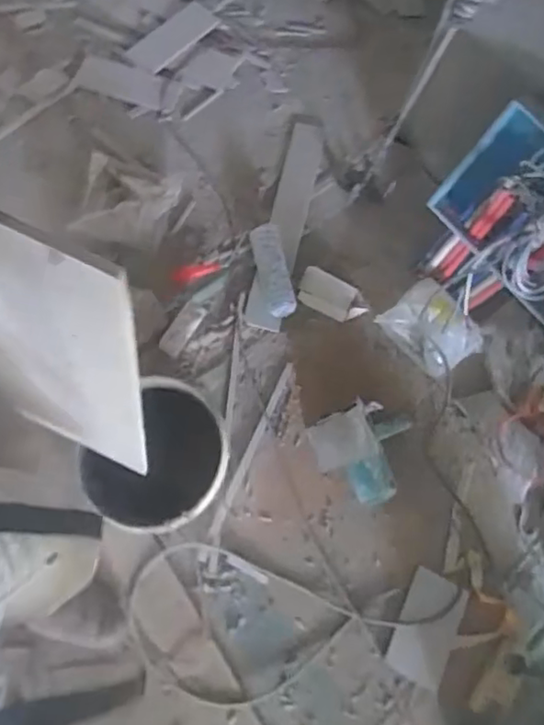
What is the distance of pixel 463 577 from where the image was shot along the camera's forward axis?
1323 millimetres

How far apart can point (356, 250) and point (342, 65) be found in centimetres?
55.5

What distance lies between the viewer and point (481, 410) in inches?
56.23

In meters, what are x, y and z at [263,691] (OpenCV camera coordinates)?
(-0.018, 0.574, 1.239)

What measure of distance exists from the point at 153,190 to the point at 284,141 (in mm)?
366

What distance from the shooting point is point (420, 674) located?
4.186ft

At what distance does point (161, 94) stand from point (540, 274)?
3.377 feet

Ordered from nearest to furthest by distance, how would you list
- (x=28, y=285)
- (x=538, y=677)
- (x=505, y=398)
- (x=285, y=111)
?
(x=28, y=285) → (x=538, y=677) → (x=505, y=398) → (x=285, y=111)

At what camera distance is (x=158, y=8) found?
162.8 cm

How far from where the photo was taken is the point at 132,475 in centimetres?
108.3

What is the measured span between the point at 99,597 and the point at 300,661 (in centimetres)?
39.1

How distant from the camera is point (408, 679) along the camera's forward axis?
1268mm

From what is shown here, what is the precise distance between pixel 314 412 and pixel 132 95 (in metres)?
0.932

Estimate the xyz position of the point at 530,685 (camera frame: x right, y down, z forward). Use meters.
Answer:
(0.461, 0.557, 1.237)

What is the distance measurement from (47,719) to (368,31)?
166.5cm

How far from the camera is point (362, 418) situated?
125.1cm

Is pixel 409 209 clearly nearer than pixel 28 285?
No

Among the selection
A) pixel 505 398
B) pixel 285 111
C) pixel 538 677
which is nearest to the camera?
pixel 538 677

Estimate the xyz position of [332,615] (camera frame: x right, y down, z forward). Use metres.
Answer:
(0.113, 0.464, 1.288)

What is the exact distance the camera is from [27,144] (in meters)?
1.469

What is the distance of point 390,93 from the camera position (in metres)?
1.557

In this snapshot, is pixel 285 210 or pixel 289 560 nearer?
pixel 289 560

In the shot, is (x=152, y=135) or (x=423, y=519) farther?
(x=152, y=135)
